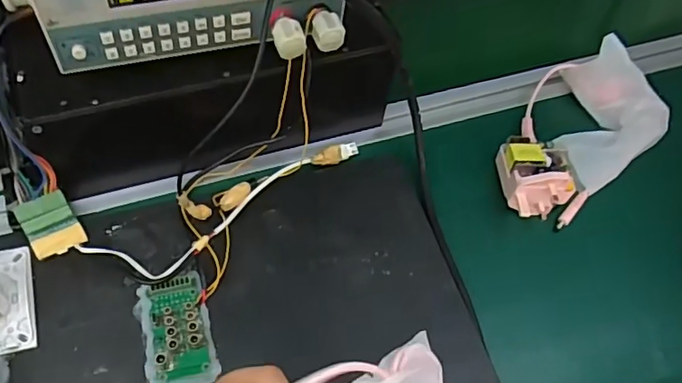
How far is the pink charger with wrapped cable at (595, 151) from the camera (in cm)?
50.9
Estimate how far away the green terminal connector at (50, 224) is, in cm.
43.5
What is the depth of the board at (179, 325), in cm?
40.5
